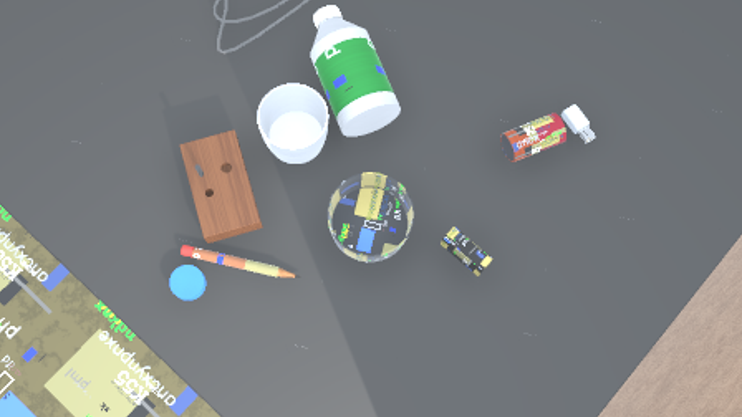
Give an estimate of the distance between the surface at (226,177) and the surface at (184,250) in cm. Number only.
8.6
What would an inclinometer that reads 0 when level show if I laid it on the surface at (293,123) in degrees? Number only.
0
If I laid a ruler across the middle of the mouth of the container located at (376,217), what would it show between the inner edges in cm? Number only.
8.5
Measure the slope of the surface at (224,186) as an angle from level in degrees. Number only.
0
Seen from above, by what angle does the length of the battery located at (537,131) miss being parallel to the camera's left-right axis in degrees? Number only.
23
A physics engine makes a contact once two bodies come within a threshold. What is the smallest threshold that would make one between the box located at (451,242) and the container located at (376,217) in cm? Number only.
3.4
